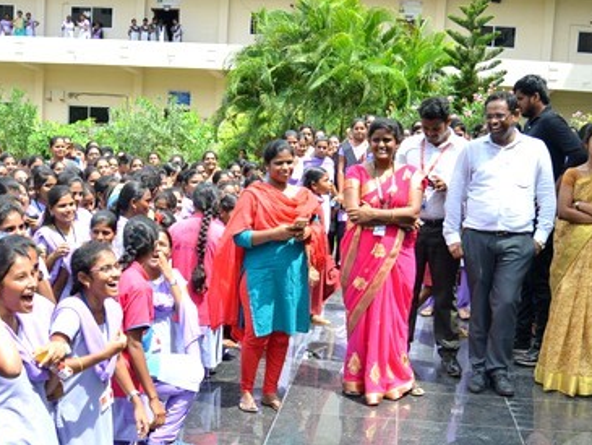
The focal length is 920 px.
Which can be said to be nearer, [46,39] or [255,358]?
[255,358]

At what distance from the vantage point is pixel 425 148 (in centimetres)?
615

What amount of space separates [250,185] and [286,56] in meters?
12.5

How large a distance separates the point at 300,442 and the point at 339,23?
45.1 feet

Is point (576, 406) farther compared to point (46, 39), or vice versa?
point (46, 39)

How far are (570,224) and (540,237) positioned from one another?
294mm

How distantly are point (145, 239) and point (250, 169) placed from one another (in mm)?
5013

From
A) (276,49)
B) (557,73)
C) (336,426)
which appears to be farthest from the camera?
(557,73)

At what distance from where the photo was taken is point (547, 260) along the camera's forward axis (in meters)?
6.45

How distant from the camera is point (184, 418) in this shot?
4.64 m

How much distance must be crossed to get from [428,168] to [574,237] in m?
1.06

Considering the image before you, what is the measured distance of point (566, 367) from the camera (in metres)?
5.59

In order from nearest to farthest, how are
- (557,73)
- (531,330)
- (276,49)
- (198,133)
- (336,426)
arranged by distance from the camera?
(336,426) → (531,330) → (276,49) → (198,133) → (557,73)

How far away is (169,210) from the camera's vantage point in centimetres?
626

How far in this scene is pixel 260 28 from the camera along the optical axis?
18388mm

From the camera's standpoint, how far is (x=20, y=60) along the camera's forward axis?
29035mm

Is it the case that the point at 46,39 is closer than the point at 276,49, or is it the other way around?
the point at 276,49

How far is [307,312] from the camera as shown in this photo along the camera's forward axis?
17.5ft

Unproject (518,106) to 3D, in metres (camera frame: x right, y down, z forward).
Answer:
(1.43, -0.74, 5.93)

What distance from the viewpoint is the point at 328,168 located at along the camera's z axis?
9491 mm

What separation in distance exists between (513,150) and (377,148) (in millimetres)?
812

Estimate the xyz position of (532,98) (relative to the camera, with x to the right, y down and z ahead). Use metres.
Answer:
(1.50, -0.78, 5.85)

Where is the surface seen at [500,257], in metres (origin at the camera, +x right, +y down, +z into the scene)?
(1.24, 0.21, 5.56)
